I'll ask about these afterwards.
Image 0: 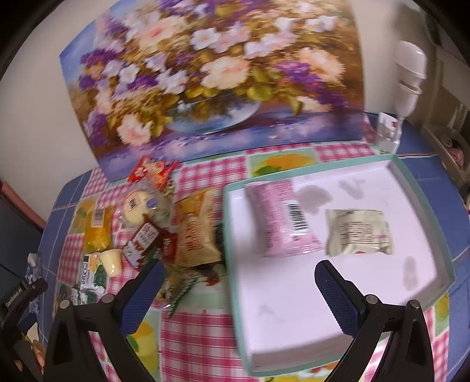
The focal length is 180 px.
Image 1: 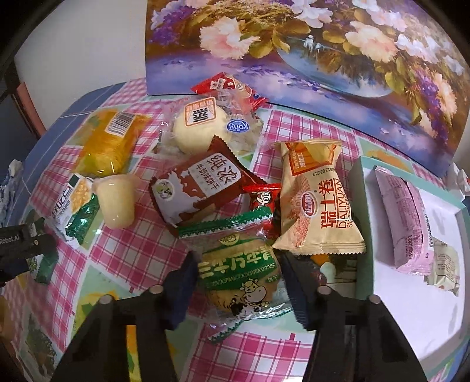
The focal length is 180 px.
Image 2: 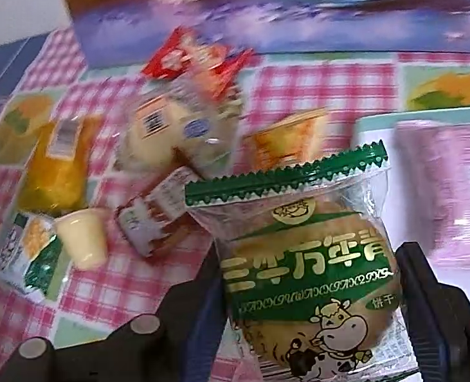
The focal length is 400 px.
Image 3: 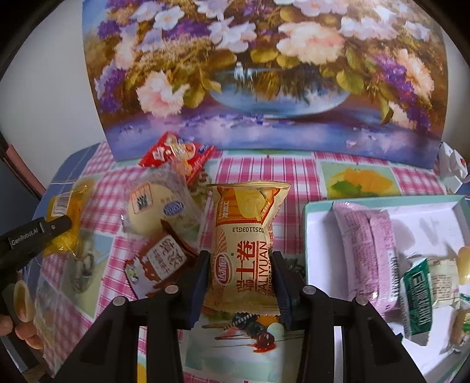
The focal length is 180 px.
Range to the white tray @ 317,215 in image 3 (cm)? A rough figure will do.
15
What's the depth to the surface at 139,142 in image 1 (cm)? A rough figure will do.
19
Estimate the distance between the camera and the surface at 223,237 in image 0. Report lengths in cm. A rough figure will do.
23
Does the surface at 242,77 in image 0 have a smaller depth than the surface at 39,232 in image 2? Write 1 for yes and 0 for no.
1
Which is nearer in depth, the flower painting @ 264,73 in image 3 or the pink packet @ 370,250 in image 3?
pink packet
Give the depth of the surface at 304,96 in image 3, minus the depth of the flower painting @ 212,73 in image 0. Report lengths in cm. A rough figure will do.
-5
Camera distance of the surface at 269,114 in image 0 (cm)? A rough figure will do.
27
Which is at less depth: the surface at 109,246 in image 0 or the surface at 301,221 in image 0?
surface at 301,221 in image 0
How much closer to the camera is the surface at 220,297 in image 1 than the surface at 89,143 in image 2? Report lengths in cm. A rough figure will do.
27
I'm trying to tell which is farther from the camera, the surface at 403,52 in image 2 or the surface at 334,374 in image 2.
surface at 403,52 in image 2
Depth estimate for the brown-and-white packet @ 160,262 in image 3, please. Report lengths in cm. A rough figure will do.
14
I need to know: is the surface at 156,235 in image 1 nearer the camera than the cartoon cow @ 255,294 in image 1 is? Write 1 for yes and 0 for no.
0
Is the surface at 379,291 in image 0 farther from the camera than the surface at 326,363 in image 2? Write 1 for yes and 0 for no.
1
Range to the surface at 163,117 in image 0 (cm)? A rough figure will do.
27
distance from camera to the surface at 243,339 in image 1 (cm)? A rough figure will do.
10
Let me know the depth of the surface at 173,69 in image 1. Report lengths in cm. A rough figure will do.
22
